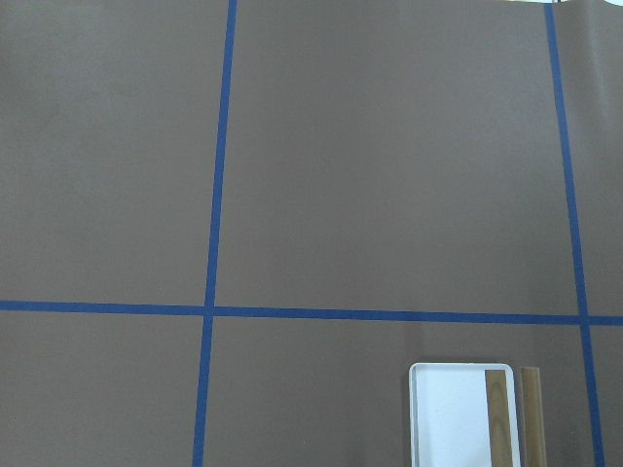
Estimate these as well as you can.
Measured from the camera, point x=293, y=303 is 48.1 centimetres away.
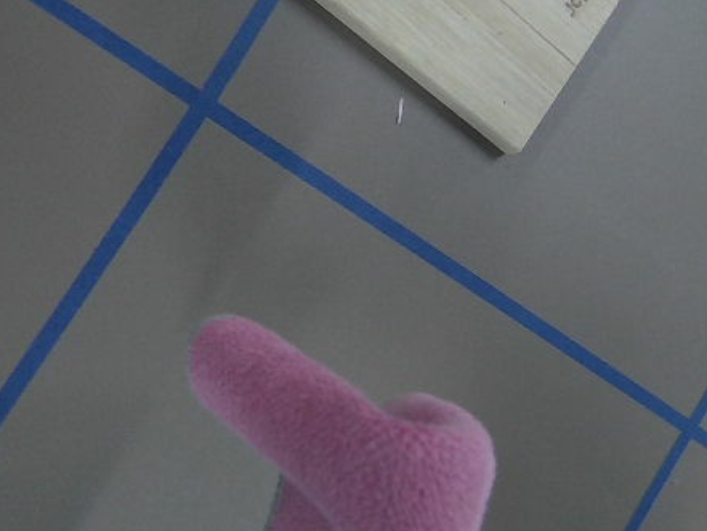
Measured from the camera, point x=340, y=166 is 42.5 centimetres away.
